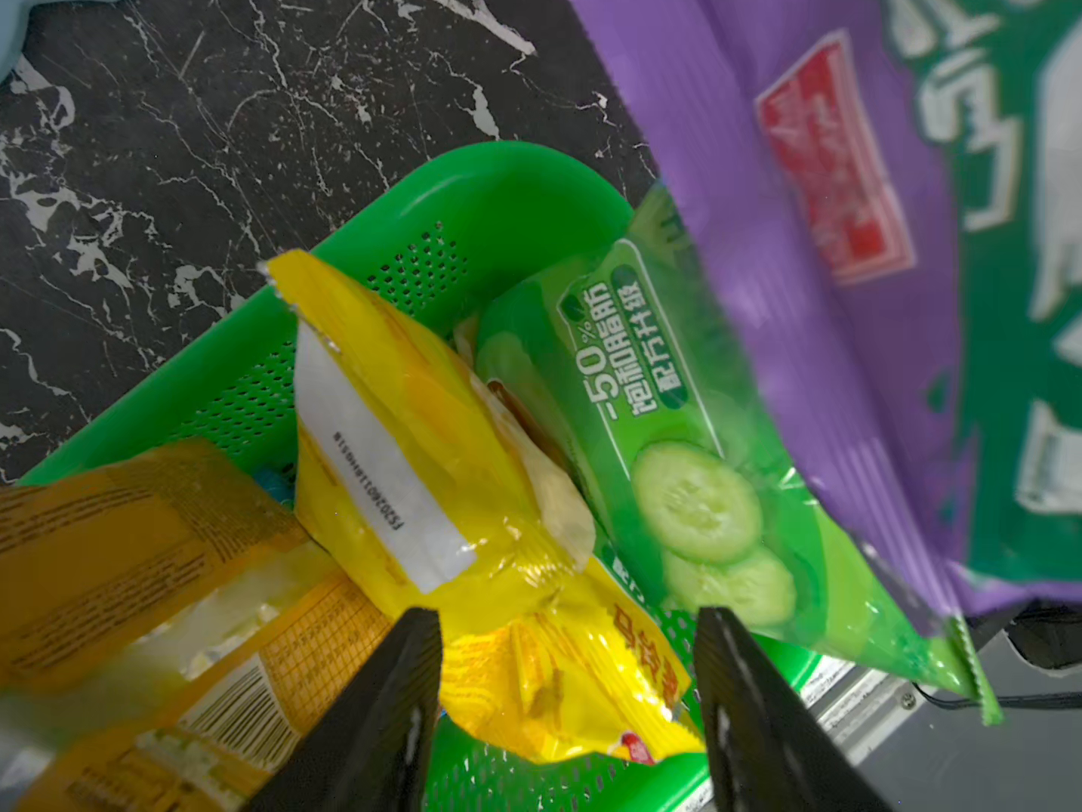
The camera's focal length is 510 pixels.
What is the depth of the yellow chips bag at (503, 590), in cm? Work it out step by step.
Real size ~ 13.3 cm
Endpoints: (300, 324), (634, 761)
Apparent size = sqrt((634 - 300)**2 + (761 - 324)**2) = 550 px
Depth = focal length * real size / apparent size = 510 * 13.3 / 550 = 12.3 cm
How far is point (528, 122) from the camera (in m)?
0.302
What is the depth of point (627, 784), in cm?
22.4
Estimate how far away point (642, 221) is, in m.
0.127
